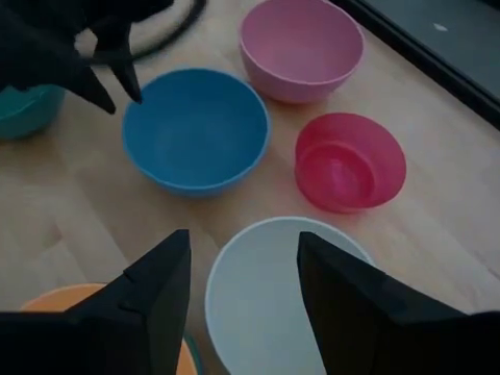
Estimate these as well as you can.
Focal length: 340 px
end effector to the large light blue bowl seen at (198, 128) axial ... 32 cm
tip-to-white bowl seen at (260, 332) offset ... 4 cm to the right / 19 cm down / 16 cm forward
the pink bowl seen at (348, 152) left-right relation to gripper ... right
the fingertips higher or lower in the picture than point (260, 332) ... higher
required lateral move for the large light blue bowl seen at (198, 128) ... left
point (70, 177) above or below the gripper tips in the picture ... above
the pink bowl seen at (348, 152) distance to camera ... 42 cm
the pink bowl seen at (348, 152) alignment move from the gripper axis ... 16 cm to the right / 5 cm down
